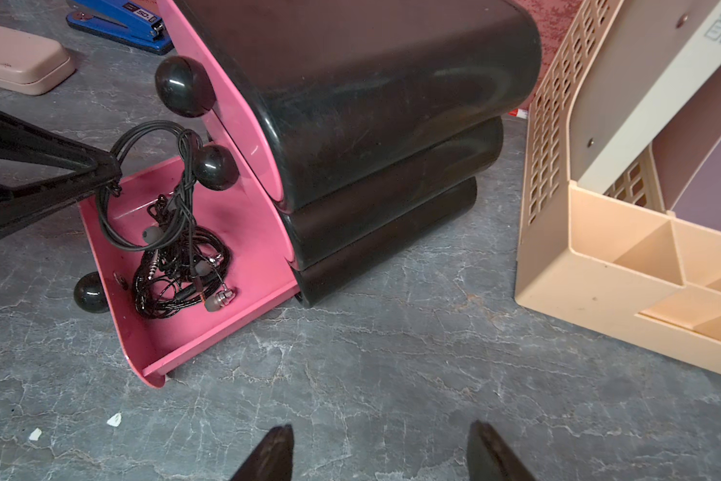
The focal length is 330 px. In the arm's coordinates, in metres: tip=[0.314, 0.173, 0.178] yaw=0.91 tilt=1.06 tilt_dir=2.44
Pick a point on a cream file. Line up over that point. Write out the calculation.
Cream file: at (670, 60)
Going straight down, the gripper lands at: (360, 475)
Gap right in the image ≈ 0.173 m
Gap up in the image ≈ 0.189 m
Image right, in the arm's axes = (cos(yaw), sin(yaw)) = (cos(0.91), sin(0.91)) = (0.614, 0.790)
Image up, in the arm's axes = (-sin(yaw), cos(yaw)) = (-0.790, 0.614)
Move = gap right × image right + gap up × image up = 0.173 × (0.614, 0.790) + 0.189 × (-0.790, 0.614) = (-0.043, 0.253) m
Target = tip + move = (0.314, 0.173) + (-0.043, 0.253) = (0.271, 0.426) m
Length of the move = √((-0.043)² + 0.253²) = 0.257 m
Lined up already (within 0.02 m)? 0.257 ≥ 0.02, so no
